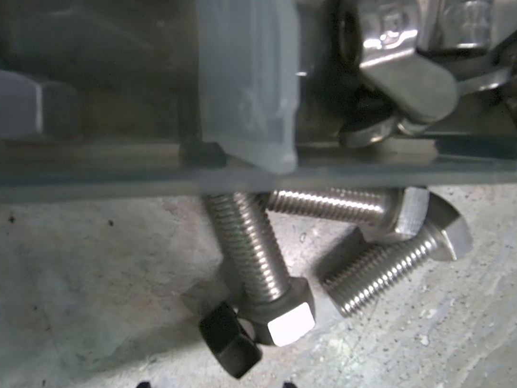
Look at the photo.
**Question:** In pixel coordinates with the origin at the top-left and y increasing downward, which has the larger y value: the black nut at (x=230, y=341) or the silver screw at (x=253, y=256)?
**Answer:** the black nut

**Question:** A horizontal line sweeps up the photo from the bottom edge. Which of the silver screw at (x=253, y=256) or the black nut at (x=230, y=341) does it touch first?
**Answer:** the black nut

